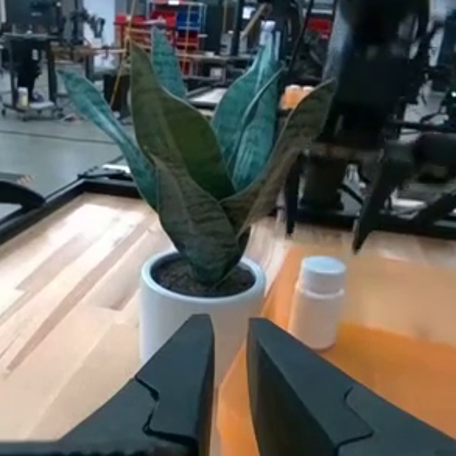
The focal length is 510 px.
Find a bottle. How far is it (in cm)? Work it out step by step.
Pixel: (319, 302)
Edges: (295, 297), (341, 306)
Size in pixels = sqrt((341 - 295)^2 + (306 - 297)^2) = 47 px
Actual size: about 3.7 cm
Depth = focal length * actual size / size in pixels = 510 * 3.7 / 47 = 40.1 cm
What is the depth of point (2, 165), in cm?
331.9
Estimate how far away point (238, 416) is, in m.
0.250
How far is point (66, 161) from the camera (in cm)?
348.4
